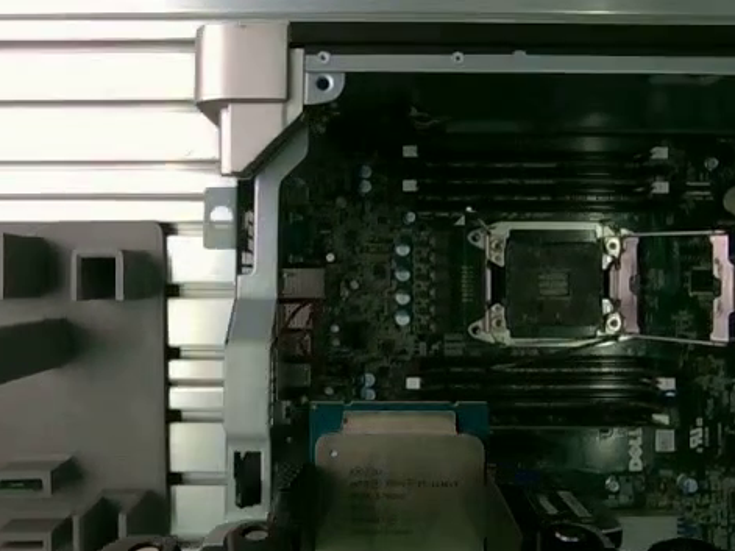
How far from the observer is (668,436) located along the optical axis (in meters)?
0.378

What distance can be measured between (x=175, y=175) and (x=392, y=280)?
155 millimetres

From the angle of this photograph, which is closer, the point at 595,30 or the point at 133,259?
the point at 595,30

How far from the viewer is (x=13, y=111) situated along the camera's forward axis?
1.293 ft

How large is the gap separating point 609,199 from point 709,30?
0.156 metres

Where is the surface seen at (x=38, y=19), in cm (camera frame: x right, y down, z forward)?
(-21.6, -16.8, 39.3)

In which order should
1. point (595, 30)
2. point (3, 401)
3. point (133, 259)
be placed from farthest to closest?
point (3, 401), point (133, 259), point (595, 30)

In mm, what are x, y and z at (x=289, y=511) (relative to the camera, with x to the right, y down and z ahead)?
(-18, 53, 142)

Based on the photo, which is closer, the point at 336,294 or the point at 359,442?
the point at 359,442

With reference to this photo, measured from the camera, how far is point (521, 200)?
375 millimetres

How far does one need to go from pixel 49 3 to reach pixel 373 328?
0.299 meters

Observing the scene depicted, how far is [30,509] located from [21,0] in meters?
0.327

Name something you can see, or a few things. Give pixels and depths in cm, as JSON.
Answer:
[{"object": "socket", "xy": [551, 283], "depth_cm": 37.5}, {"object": "cpu", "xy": [395, 503], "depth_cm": 15.5}]

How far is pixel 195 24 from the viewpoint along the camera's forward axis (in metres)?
0.393

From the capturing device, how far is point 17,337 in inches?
13.21

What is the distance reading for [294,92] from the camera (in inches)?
8.96

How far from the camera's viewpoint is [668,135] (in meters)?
0.376

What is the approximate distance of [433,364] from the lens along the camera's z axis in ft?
1.226
